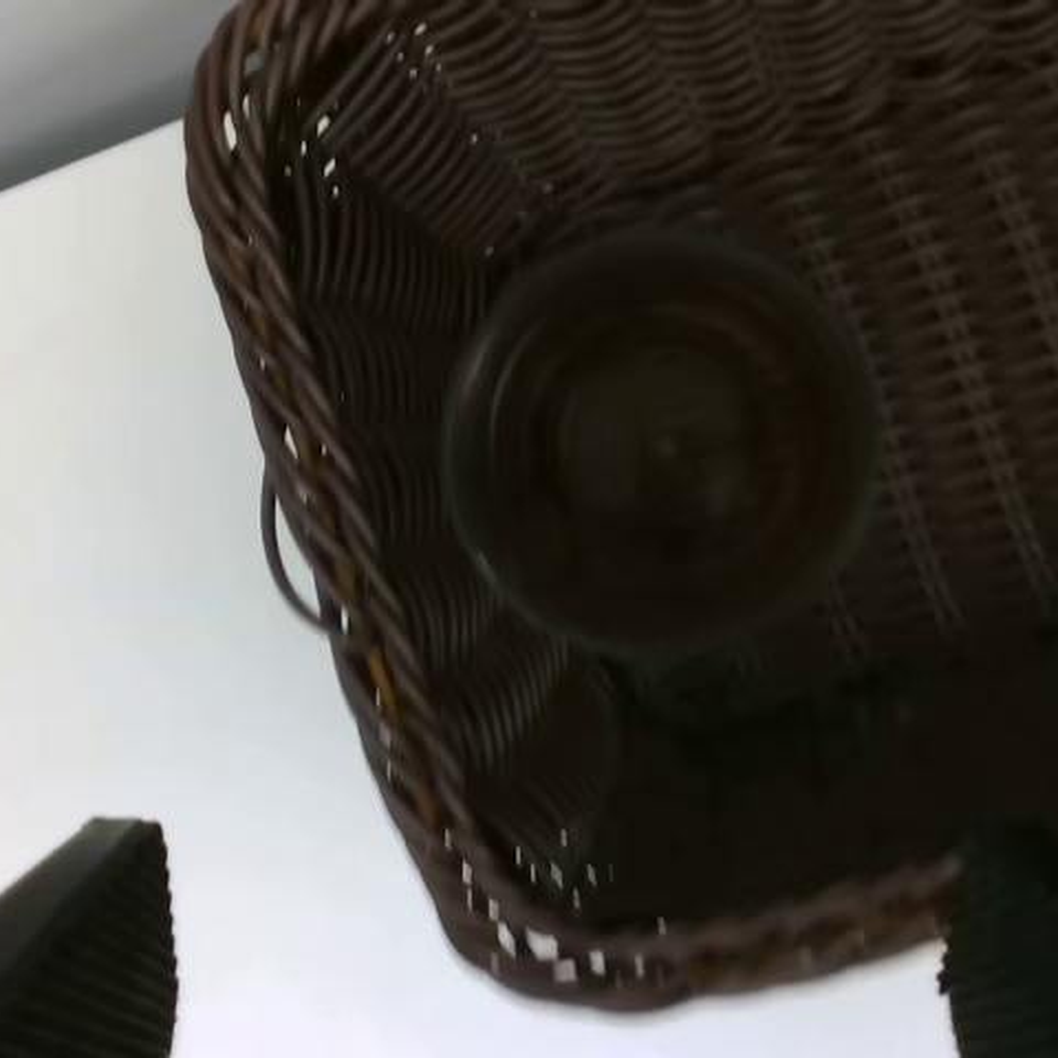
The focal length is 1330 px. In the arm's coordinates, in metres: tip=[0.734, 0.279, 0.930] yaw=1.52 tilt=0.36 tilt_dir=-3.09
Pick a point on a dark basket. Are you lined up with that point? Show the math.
Dark basket: at (984, 175)
Where the gripper would land: (567, 639)
Error right in the image: about 0.092 m
Error up in the image: about 0.101 m
Image right, in the arm's axes = (cos(yaw), sin(yaw)) = (cos(1.52), sin(1.52)) = (0.051, 0.999)
Image up, in the arm's axes = (-sin(yaw), cos(yaw)) = (-0.999, 0.051)
Move = error right * image right + error up * image up = 0.092 * (0.051, 0.999) + 0.101 * (-0.999, 0.051) = (-0.096, 0.097) m
Target = tip + move = (0.734, 0.279) + (-0.096, 0.097) = (0.638, 0.376) m
Length of the move = sqrt((-0.096)^2 + 0.097^2) = 0.136 m
Lined up (within 0.02 m)? 0.136 >= 0.02, so no
